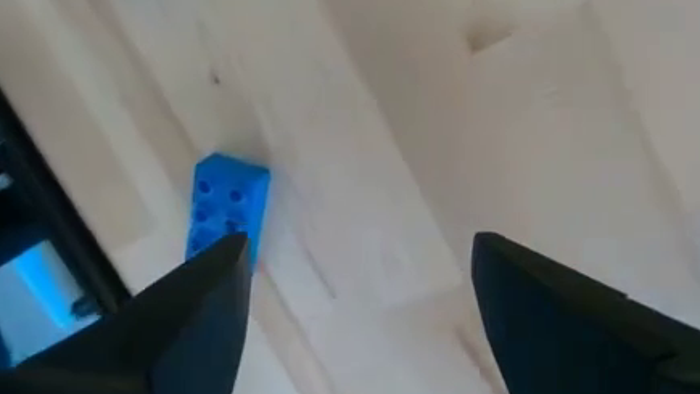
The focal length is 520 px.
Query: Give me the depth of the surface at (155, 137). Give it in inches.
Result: 10.7
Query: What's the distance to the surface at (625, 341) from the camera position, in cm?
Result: 6.7
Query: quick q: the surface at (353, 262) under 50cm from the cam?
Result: yep
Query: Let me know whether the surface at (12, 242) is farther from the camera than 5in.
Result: yep
